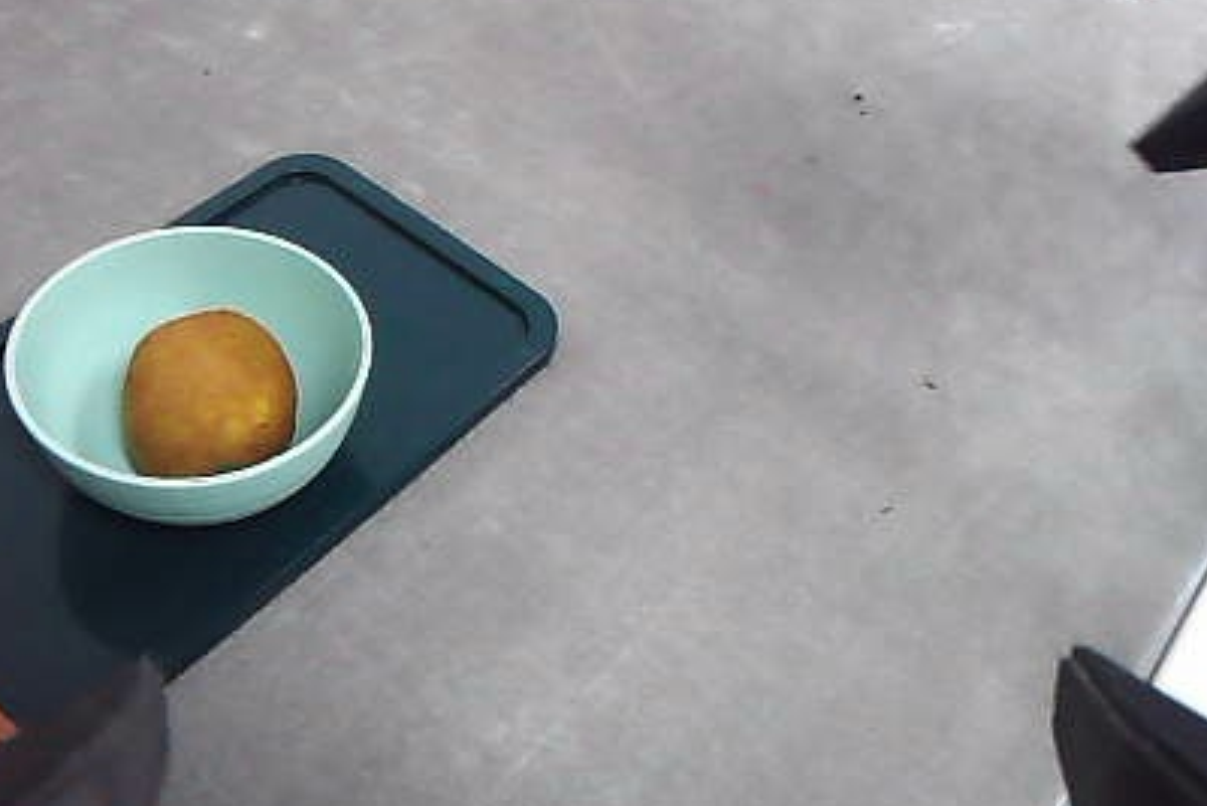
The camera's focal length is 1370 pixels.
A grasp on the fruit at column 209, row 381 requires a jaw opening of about 5.9 cm.
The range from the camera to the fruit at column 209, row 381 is 47.7 cm.
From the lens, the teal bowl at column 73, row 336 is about 49.2 cm away.
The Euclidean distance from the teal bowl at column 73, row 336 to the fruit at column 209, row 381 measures 5.7 cm.
